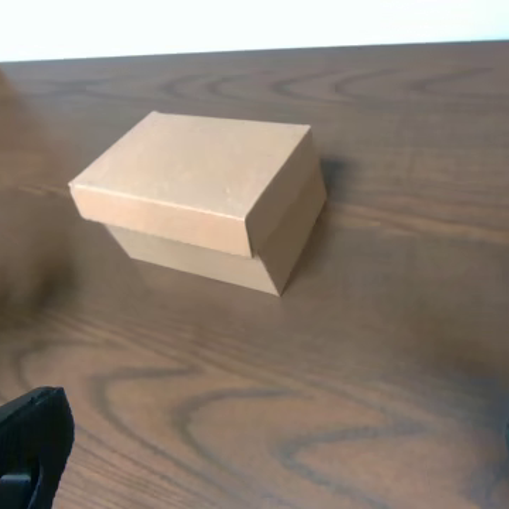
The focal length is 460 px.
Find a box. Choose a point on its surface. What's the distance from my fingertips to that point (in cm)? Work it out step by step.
Where the fingertips would meet: pixel (284, 420), depth ≈ 9.5 cm
Box: pixel (202, 188), depth ≈ 38.7 cm
Forward = object depth - fingertip depth = 38.7 - 9.5 = 29.2 cm
Right of the fingertips ≈ -7.0 cm
Down from the fingertips ≈ -8.8 cm
Total distance = √(forward² + right² + down²) = √(29.2² + (-7.0)² + (-8.8)²) = 31.3 cm
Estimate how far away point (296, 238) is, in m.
0.45
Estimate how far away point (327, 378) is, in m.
0.38
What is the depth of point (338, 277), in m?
0.44
